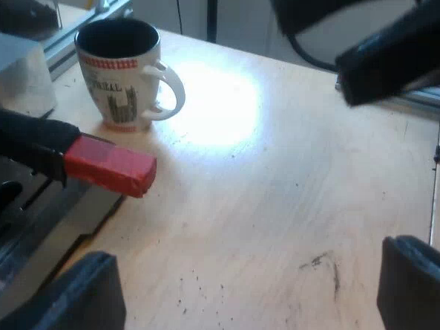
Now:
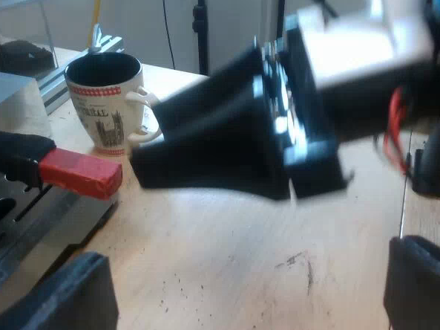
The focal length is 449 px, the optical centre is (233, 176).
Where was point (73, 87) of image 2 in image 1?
[84, 57]
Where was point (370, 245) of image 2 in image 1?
hidden
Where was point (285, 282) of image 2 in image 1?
[310, 285]
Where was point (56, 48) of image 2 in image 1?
[60, 6]
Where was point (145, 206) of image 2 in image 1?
[159, 192]
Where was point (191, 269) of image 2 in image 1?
[210, 266]
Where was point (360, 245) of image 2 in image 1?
hidden
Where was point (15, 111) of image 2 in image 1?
[19, 79]
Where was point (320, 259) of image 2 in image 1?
[346, 261]
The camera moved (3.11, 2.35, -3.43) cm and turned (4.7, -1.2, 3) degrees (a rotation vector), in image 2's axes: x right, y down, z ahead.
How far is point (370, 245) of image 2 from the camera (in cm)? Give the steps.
Match in image 1: hidden, so can't triangulate
Estimated depth ≈ 43.0 cm
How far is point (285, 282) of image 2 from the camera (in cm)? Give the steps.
Match in image 1: (310, 285)
Lens distortion: small
Without the rotation = (310, 285) rotated by (-4.7, 1.2, -3) degrees = (328, 321)
Parallax in x = 328 − 285 = 43 px
Pixels from centre = 328 − 233 = 95 px
Depth = (focal length × move right − pixels from centre × move ahead) / parallax = (449 × 3.11 − 95 × (-3.43)) / 43 = (1396.39 − (-325.85)) / 43 = 1722.24 / 43 = 40.1 cm
